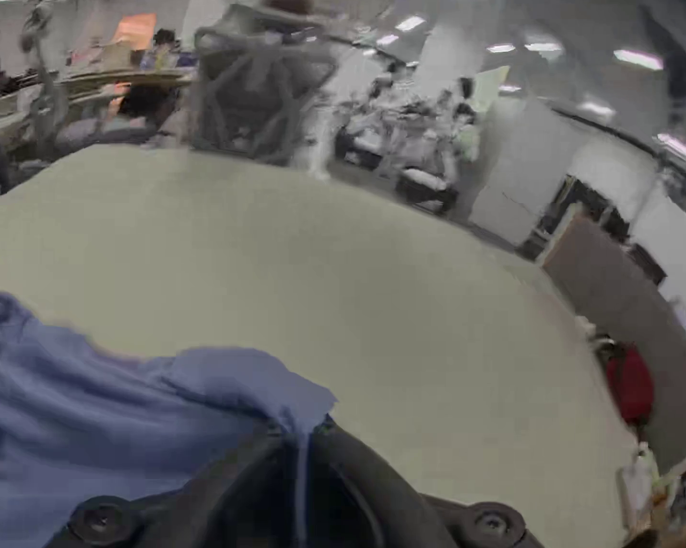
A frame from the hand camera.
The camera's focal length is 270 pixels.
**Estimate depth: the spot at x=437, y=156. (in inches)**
111.1

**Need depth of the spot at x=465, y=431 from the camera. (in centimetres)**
29.7

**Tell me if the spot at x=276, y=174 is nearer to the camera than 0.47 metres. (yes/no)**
No.

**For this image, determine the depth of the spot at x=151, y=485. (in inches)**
4.7

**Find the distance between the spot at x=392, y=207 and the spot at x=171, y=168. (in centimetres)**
67.9

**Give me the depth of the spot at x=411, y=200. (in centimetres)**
285.8

